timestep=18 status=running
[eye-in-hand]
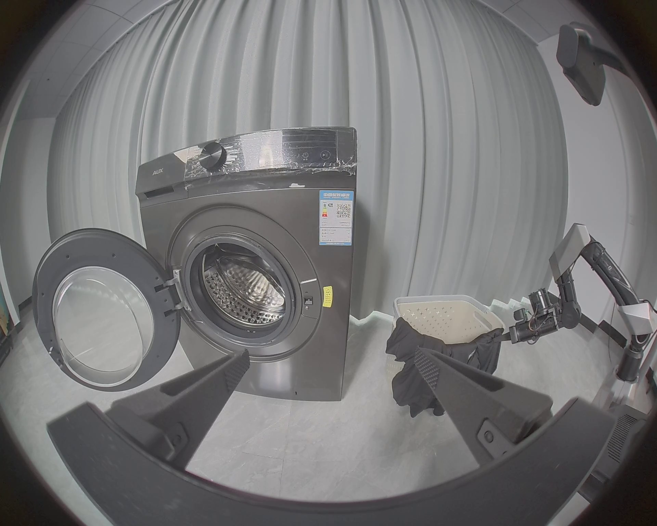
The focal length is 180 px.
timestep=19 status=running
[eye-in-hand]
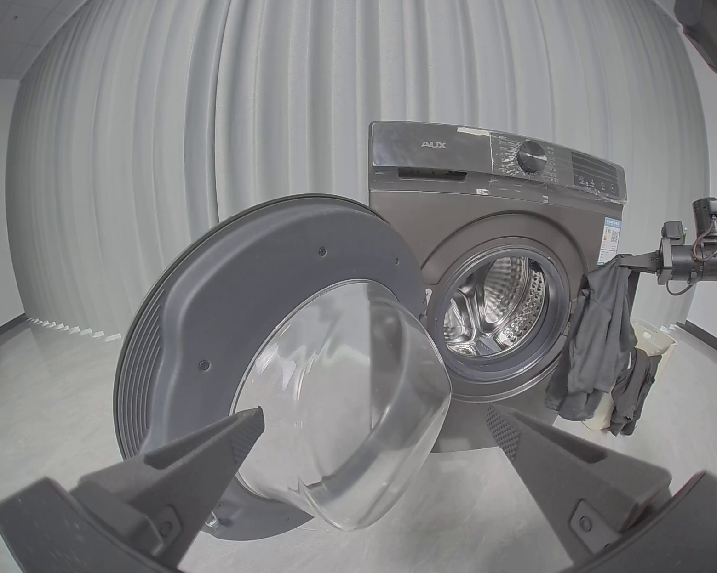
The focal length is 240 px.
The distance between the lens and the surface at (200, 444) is 6.0 centimetres.
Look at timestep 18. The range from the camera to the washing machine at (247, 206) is 34.8 centimetres.
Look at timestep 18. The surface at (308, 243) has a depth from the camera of 37.4 centimetres.
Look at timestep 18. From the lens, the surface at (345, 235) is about 36.6 centimetres away.
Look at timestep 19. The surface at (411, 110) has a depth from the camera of 77.4 centimetres.
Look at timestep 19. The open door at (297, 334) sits 20.9 centimetres from the camera.
